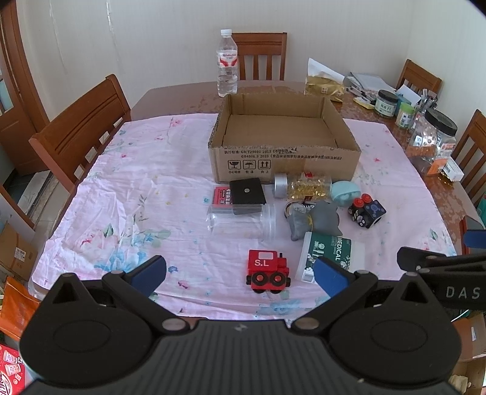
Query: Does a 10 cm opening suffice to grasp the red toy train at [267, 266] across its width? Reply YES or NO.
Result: YES
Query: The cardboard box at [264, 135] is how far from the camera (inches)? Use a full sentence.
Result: From the viewpoint of this photo, the cardboard box at [264, 135] is 18.8 in away.
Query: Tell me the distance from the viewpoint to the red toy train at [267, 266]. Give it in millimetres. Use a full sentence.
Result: Seen from the camera, the red toy train at [267, 266] lies at a depth of 264 mm.
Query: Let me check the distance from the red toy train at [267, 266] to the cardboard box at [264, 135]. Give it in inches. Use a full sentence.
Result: A straight line from the red toy train at [267, 266] to the cardboard box at [264, 135] would be 12.2 in long.
